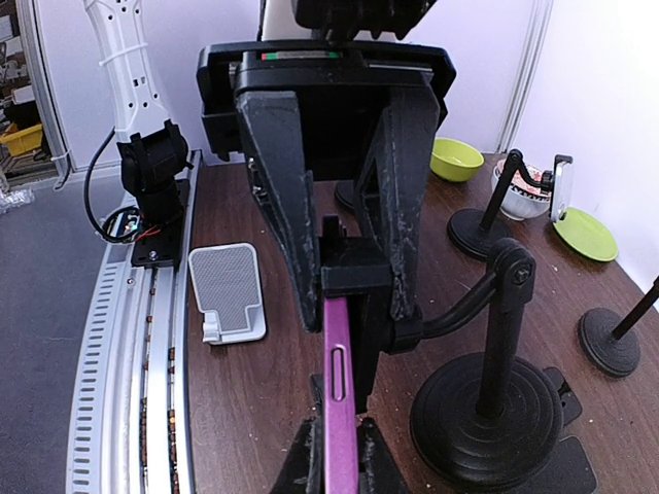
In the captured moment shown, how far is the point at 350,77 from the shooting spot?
0.110 metres

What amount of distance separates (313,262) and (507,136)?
85.7cm

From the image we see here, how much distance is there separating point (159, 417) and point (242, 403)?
8.4cm

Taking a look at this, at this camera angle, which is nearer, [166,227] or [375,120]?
[375,120]

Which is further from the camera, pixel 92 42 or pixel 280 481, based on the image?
pixel 92 42

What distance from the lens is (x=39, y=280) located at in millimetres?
366

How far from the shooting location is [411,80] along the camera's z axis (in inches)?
4.50

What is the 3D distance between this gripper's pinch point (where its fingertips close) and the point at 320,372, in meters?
0.253

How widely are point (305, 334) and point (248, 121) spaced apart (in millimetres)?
297

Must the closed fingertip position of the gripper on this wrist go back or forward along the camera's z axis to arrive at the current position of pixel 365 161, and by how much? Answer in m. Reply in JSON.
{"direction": "forward", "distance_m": 0.045}

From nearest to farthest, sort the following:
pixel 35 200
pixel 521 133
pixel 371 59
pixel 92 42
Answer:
pixel 371 59 → pixel 92 42 → pixel 35 200 → pixel 521 133

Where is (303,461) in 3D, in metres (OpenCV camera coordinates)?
(-0.007, 0.049, 0.068)

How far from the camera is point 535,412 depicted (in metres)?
0.187

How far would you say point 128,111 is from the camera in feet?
1.094

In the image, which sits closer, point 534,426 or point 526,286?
point 526,286

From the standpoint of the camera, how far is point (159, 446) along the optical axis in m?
0.255

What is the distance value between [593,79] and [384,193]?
2.357 feet

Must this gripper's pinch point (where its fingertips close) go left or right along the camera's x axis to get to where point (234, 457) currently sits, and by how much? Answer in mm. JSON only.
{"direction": "left", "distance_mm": 90}

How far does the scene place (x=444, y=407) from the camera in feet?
0.713

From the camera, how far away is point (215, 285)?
12.72 inches

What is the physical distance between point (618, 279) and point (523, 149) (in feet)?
1.359

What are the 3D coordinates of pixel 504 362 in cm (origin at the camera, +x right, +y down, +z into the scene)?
(9.1, 6.3, 16.5)

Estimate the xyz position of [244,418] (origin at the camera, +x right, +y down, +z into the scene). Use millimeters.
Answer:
(-83, 161, 290)

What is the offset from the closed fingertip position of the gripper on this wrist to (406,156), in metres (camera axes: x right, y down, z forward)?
(0.022, -0.083, 0.019)

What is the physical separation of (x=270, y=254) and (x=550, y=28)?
0.768 m

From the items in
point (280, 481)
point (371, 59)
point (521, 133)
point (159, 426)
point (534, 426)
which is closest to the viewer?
point (280, 481)

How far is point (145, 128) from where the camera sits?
355mm
